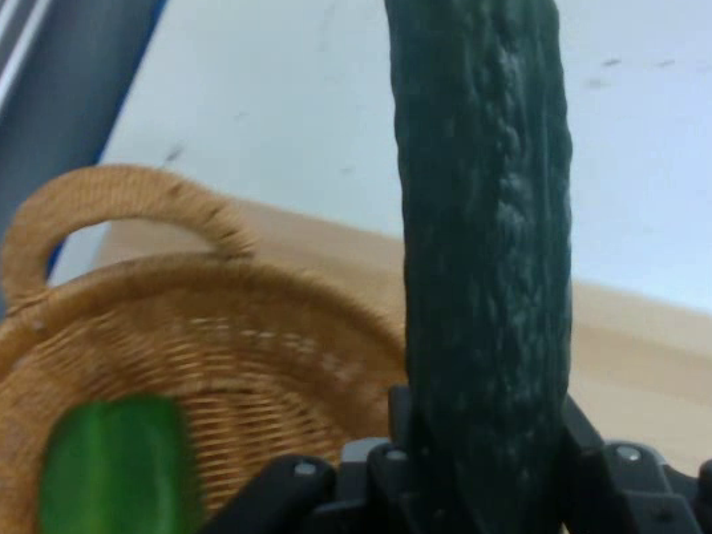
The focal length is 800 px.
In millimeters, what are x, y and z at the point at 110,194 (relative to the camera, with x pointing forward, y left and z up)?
(350, 106, 31)

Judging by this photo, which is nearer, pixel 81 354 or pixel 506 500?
pixel 506 500

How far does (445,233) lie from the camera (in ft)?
0.462

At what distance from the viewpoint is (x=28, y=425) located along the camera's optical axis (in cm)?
36.6

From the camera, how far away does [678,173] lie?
1.505ft

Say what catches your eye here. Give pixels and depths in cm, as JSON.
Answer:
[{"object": "green pepper", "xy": [113, 490], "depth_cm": 33.3}]

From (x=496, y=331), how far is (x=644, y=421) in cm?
28.0

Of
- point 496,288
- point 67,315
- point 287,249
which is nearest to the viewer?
point 496,288

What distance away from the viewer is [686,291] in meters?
0.421

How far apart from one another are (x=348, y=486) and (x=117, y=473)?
0.230 m

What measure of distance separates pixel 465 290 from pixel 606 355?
28.5 cm

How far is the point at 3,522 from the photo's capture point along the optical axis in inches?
14.32

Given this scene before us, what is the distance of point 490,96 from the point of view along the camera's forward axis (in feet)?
0.451

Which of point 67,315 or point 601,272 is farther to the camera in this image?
point 601,272

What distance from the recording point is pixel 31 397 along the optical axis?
1.199 ft

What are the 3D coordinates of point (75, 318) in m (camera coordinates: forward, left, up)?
(0.363, 0.127, -0.023)

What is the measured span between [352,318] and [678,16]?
11.55 inches

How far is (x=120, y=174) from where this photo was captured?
0.354 metres
